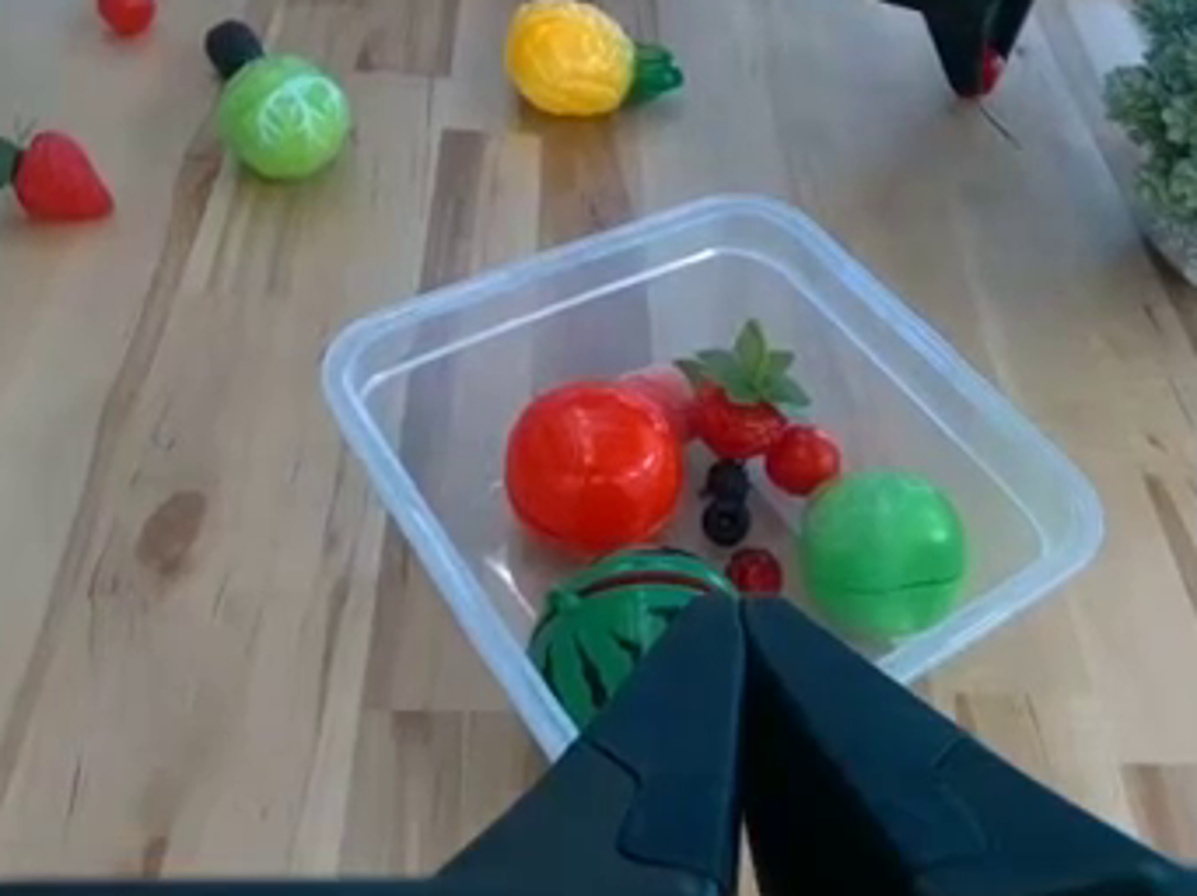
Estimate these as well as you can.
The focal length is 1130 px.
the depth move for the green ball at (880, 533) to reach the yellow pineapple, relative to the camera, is farther
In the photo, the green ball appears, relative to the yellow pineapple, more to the right.
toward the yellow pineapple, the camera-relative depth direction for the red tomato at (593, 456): farther
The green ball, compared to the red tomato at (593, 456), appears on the right side in the image.
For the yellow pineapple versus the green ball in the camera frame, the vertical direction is up.
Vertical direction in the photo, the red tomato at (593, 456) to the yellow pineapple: up.
